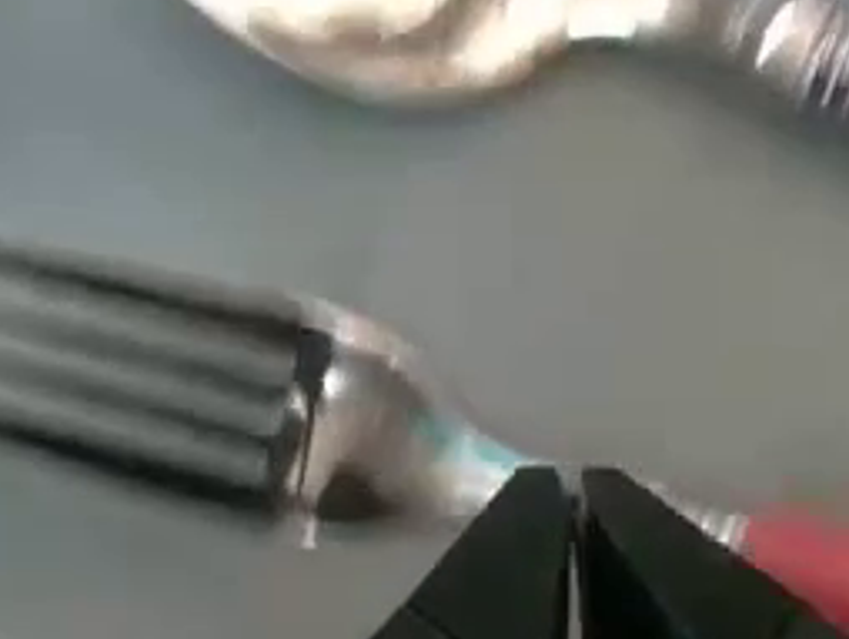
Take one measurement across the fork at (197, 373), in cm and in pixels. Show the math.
Physical size ≈ 2.6 cm
Opposite edges: (167, 487), (220, 287)
Size in pixels = √((220 − 167)² + (487 − 287)²) = 207 px
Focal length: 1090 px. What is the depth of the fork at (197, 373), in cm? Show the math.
Distance = focal length × physical size ÷ size in pixels = 1090 × 2.6 ÷ 207 = 13.7 cm
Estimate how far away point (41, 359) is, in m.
0.134
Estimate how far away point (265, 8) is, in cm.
12.9
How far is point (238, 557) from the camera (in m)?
0.132
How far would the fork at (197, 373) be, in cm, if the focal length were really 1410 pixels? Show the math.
Distance = focal length × physical size ÷ size in pixels = 1410 × 2.6 ÷ 207 = 17.7 cm
